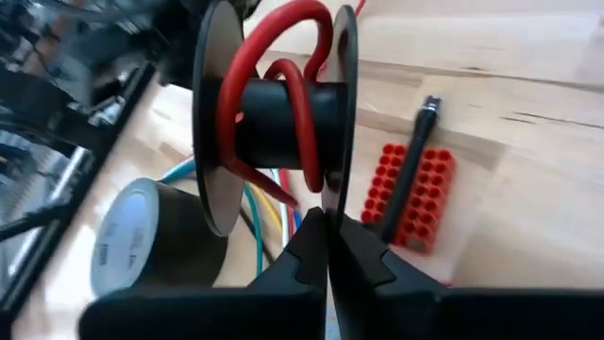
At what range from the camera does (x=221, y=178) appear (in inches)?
3.78

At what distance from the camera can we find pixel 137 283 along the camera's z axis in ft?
0.751

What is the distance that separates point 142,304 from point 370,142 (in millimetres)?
217

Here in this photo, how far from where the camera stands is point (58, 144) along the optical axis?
1.633 ft

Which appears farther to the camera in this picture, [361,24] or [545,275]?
[361,24]

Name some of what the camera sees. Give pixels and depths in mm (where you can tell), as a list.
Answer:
- black spool [282, 119]: 97 mm
- thick red wire [282, 65]
- red connector block [414, 195]: 184 mm

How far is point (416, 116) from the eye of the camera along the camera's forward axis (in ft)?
0.664

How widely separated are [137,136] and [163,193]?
29.5cm

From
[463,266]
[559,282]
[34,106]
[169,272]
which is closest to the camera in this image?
[559,282]

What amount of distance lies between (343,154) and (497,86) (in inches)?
6.60

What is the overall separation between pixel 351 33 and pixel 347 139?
0.026 metres

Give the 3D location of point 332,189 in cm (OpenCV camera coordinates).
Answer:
(0.9, 0.7, 9.0)

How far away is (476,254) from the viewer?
16.9 cm

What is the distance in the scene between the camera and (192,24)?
21.9 centimetres

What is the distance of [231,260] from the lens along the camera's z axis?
0.912 feet

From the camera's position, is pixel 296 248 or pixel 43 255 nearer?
pixel 296 248

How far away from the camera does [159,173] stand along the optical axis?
41.3 centimetres

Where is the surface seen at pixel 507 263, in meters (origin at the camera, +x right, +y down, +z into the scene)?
(0.108, 0.050, 0.159)
